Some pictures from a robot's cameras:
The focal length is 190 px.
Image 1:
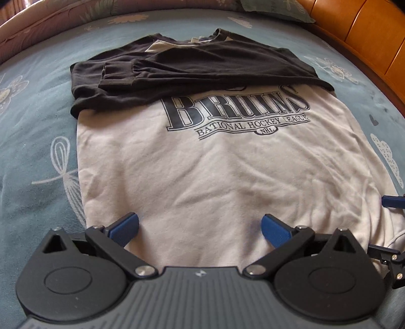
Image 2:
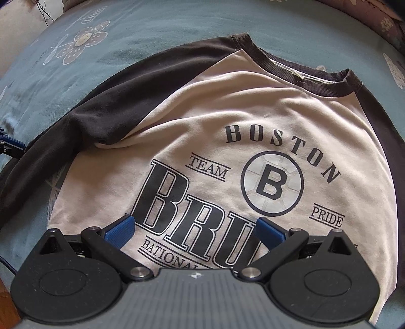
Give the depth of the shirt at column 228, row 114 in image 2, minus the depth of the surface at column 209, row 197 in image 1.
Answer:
26 millimetres
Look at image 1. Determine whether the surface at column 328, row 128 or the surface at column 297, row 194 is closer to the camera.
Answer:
the surface at column 297, row 194
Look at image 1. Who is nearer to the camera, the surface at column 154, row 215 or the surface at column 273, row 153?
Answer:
the surface at column 154, row 215
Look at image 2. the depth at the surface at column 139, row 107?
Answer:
194 millimetres
